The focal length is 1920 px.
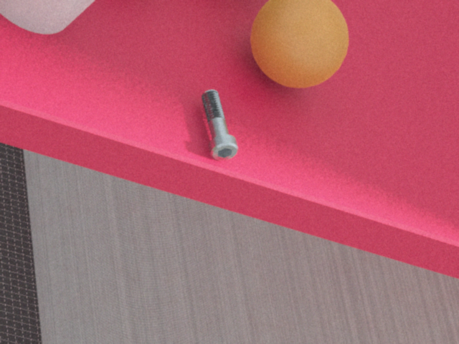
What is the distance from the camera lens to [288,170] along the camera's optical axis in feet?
3.533

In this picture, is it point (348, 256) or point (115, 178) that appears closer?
point (348, 256)

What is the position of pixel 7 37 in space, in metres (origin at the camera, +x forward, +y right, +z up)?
(1.007, -0.117, 0.071)

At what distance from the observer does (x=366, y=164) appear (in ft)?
3.688

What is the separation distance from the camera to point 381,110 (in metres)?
1.167

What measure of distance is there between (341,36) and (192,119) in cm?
10.5

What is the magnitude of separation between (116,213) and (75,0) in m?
0.868

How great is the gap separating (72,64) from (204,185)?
3.90 inches

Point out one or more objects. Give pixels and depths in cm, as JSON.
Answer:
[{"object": "bolt", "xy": [218, 127], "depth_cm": 104.5}]

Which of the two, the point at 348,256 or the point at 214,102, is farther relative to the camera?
the point at 348,256

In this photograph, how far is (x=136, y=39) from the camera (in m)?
1.070

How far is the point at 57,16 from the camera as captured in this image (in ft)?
3.325

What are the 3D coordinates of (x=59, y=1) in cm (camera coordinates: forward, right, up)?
(100.2, -8.9, 8.9)

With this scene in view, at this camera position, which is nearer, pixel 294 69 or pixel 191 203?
pixel 294 69

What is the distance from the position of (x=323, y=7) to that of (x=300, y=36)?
0.077 ft

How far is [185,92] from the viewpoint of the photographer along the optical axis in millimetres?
1066

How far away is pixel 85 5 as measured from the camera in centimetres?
101.6

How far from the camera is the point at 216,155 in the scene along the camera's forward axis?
40.97 inches
